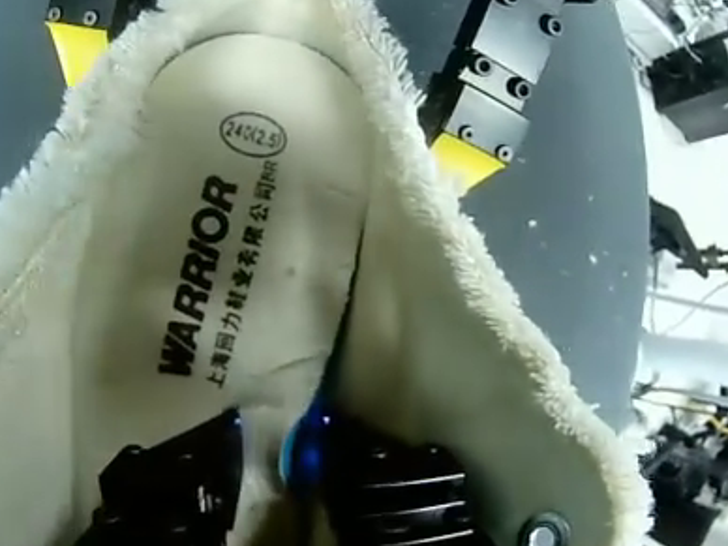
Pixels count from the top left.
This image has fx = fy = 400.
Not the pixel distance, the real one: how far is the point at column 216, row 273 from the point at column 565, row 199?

around 14.8 centimetres

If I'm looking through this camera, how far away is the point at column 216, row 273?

around 9.4 centimetres

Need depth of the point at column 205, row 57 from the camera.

around 8.9 centimetres

